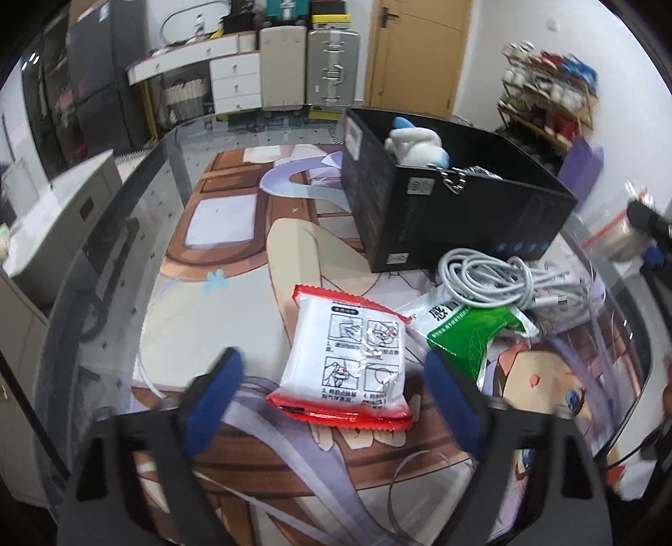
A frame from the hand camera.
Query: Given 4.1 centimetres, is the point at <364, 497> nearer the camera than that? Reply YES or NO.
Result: NO.
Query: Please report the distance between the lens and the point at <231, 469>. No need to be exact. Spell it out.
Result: Nine centimetres.
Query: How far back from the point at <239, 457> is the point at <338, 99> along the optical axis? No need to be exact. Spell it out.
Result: One hundred forty-one centimetres.
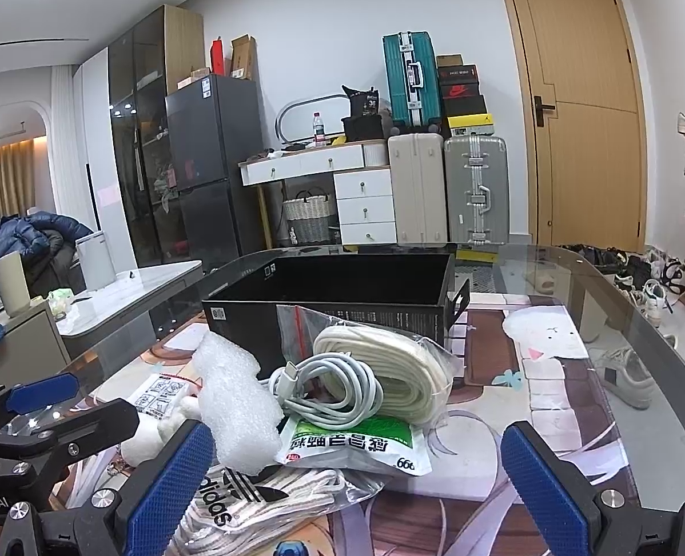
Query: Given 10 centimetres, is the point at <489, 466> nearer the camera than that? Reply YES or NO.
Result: NO.
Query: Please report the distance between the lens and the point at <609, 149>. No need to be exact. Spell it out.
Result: One hundred eighty centimetres.
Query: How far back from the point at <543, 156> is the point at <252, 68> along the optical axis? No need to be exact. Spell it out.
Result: Thirty-nine centimetres.
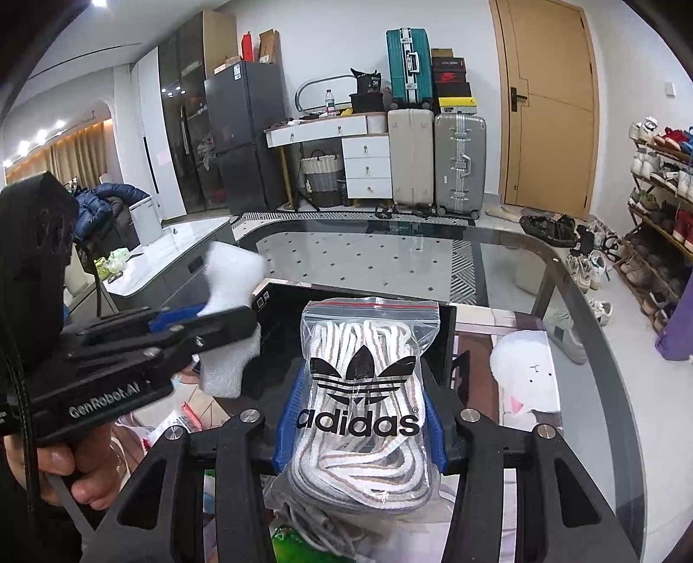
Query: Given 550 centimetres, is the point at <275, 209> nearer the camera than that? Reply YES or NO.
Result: YES.
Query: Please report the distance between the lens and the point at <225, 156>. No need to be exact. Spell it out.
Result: One hundred ninety-three centimetres.
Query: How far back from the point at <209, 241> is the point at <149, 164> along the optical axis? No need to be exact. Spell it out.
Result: One hundred twenty-three centimetres.
